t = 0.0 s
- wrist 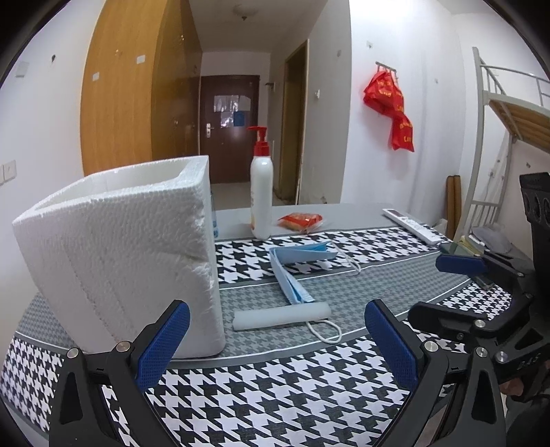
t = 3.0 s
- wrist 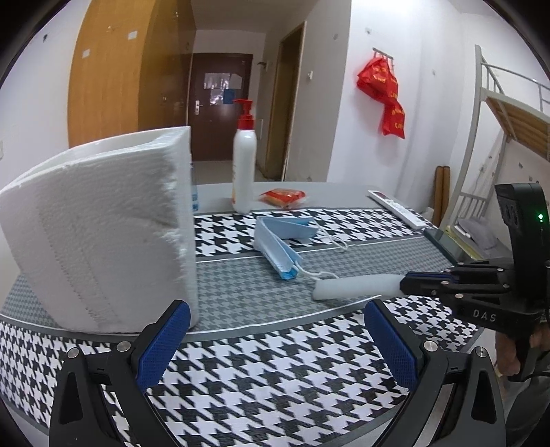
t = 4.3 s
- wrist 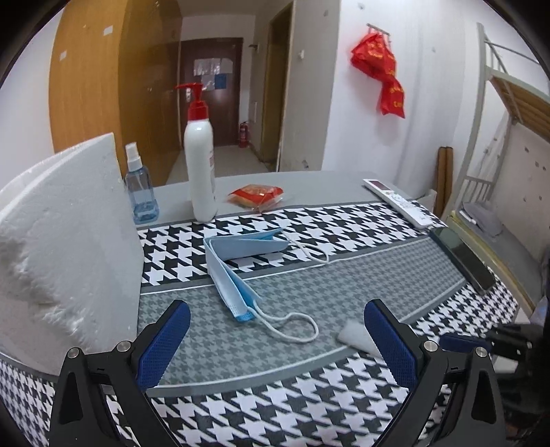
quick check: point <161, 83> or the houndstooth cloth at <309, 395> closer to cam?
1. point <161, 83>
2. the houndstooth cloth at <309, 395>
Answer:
2.
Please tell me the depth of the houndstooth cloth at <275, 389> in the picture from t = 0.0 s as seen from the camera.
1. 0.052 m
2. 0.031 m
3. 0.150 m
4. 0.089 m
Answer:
3.
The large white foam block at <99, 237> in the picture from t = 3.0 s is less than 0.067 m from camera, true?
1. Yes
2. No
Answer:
2.
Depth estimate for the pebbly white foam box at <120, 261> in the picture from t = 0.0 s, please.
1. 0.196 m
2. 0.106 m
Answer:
2.
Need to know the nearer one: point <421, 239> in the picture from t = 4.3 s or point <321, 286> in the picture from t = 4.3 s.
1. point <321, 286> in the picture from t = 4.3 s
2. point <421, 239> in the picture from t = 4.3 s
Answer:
1.
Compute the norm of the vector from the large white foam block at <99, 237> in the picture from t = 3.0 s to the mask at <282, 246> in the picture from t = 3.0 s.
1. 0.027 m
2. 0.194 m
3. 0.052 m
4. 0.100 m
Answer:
2.
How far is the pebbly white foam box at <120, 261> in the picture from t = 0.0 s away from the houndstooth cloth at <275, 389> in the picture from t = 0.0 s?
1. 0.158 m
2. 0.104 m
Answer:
1.
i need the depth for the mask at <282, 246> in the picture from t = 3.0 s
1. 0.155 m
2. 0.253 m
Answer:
2.
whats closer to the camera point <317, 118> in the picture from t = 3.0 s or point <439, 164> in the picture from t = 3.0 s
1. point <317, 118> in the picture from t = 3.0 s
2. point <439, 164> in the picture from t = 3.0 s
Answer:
1.
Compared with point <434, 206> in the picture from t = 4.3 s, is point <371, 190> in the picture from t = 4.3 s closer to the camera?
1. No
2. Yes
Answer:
2.
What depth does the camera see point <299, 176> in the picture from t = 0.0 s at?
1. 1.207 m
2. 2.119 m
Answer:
2.
